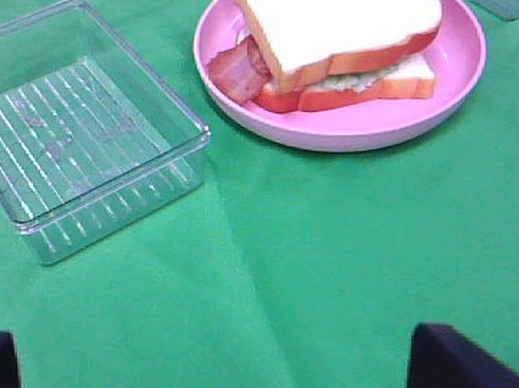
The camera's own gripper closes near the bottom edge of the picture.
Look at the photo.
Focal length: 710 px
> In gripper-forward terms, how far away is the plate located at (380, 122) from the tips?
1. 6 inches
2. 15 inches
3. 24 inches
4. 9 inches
2
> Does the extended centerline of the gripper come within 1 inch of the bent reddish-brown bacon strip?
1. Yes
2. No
2
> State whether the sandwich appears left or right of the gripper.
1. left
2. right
2
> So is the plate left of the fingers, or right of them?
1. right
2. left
1
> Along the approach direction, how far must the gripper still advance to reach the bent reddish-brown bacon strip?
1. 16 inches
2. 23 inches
1
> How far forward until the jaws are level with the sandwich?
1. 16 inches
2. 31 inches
1
